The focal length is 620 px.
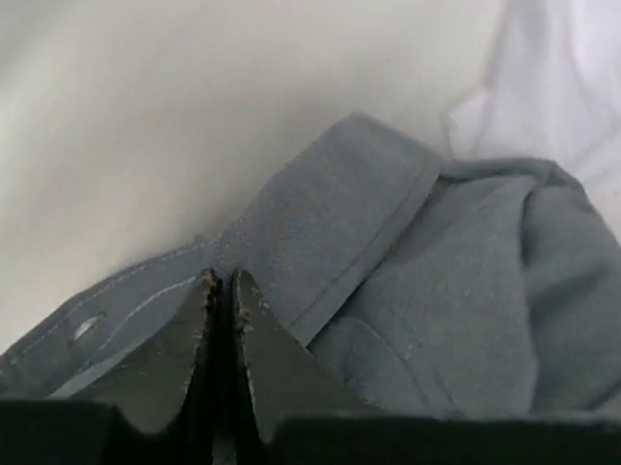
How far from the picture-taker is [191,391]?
0.082 meters

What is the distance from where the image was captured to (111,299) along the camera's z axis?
28.8 centimetres

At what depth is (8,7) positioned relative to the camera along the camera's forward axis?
0.286 meters

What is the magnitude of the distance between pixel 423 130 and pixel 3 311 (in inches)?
9.01

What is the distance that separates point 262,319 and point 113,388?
3.7 centimetres

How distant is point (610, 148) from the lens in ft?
1.136

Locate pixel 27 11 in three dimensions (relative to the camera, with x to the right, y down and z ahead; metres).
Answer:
(-0.139, -0.109, 0.288)

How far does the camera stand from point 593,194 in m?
0.347

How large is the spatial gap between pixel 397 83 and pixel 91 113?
156mm

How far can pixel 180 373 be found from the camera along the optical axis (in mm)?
86

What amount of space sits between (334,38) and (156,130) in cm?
10.2

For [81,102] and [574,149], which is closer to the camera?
[81,102]

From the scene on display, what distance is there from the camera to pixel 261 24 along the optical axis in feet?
1.015

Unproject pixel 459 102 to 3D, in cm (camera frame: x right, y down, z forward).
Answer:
(7.7, -6.8, 33.0)

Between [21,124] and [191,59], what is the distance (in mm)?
90

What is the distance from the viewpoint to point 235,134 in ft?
1.012

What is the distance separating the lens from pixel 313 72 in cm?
31.5

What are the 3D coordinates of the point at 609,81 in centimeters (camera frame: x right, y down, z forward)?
(15.3, -7.8, 33.3)

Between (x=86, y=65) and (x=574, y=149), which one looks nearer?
(x=86, y=65)

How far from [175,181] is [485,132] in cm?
16.3
